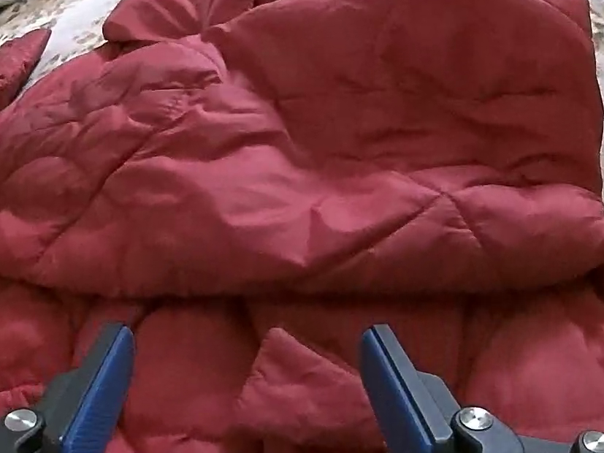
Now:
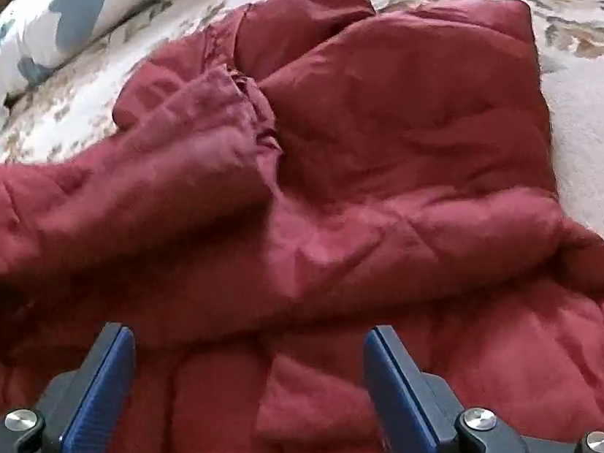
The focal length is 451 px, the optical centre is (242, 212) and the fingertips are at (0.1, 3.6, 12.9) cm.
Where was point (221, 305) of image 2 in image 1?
[208, 260]
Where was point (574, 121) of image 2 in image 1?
out of view
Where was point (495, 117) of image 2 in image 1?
[551, 103]
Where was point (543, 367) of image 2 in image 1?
[585, 391]
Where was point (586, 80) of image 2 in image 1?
out of view
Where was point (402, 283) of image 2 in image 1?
[436, 267]
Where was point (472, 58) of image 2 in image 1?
[535, 32]
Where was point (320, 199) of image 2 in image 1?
[342, 156]
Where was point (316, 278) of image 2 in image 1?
[333, 244]
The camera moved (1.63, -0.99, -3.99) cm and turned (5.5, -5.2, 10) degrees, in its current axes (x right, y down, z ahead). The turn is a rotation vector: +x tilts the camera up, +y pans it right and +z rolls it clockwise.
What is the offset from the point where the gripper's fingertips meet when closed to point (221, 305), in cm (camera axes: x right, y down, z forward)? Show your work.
Same point in image 1: (208, 260)
Lens distortion: small
Without the rotation = (208, 260) rotated by (-5.5, 5.2, -10) degrees = (261, 306)
Parallax in x = 261 - 221 = 40 px
Pixels from centre = 261 - 242 = 19 px
Depth = (focal length · move right - pixels from centre · move ahead) / parallax = (451 · 1.63 - 19 · (-3.99)) / 40 = (735.13 - (-75.81)) / 40 = 810.94 / 40 = 20.3 cm
Right of the camera = (x - centre x) · depth / focal length = (221 - 242) · 20.3 / 451 = -0.9 cm
Down from the camera = (y - centre y) · depth / focal length = (305 - 212) · 20.3 / 451 = 4.2 cm
Offset = (right, down, depth) - fingertips = (-0.9, 4.2, 20.3) - (0.1, 3.6, 12.9) = (-1.0, 0.6, 7.4) cm
Between the fingers? no
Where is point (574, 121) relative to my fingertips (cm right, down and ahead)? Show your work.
Same point in image 1: out of view, so can't triangulate
Estimated depth ≈ 20.3 cm
Right of the camera ≈ 19.0 cm
Down from the camera ≈ -5.2 cm
Offset = (right, down, depth) - fingertips = (19.0, -5.2, 20.3) - (0.1, 3.6, 12.9) = (18.9, -8.8, 7.4) cm
Between the fingers? no
